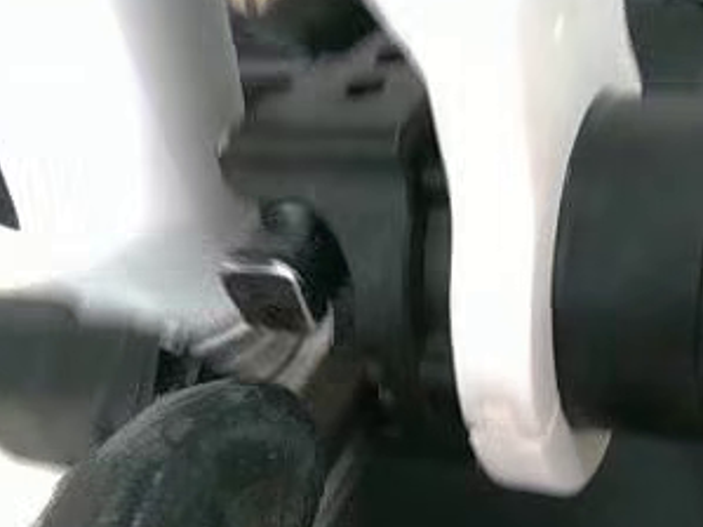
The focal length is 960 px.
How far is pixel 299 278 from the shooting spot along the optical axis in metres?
0.111

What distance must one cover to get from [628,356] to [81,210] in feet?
0.241

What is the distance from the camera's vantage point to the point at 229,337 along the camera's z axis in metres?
0.122

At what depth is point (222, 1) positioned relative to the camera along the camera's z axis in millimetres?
125

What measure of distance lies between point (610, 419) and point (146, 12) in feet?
0.239

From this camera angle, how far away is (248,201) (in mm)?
124

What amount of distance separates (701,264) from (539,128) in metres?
0.023

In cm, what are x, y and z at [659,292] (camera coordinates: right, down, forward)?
(3.4, 0.3, 10.1)

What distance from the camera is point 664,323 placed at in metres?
0.101

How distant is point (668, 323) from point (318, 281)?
4.0 centimetres

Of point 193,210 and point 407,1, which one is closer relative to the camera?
point 407,1

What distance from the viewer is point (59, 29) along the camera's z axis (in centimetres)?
11.8

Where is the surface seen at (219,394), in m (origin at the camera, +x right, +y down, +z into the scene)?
(-0.012, 0.012, 0.090)

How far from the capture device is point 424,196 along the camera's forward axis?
11.1cm

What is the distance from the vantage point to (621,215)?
0.104 metres

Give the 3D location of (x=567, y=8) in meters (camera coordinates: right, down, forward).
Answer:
(0.023, -0.027, 0.102)

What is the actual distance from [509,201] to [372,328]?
2.3 cm

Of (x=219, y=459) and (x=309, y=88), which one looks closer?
(x=219, y=459)

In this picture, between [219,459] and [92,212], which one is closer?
[219,459]

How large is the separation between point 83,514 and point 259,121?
0.209ft

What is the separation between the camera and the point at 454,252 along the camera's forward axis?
4.16 inches
